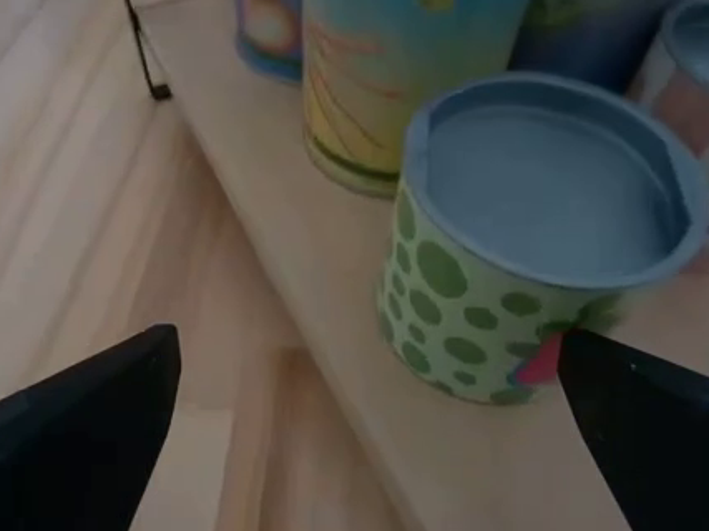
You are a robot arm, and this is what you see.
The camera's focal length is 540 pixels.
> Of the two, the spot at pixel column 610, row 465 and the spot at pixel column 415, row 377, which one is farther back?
The spot at pixel column 415, row 377 is further.
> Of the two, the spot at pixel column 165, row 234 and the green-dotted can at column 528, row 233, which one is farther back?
The spot at pixel column 165, row 234 is further.
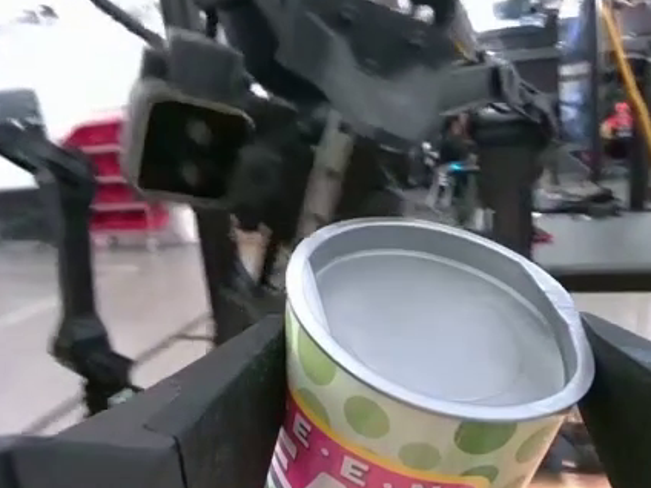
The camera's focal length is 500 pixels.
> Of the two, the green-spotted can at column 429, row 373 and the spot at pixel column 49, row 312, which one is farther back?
The spot at pixel column 49, row 312 is further.
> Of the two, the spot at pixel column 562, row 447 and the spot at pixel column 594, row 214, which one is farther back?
The spot at pixel column 594, row 214 is further.
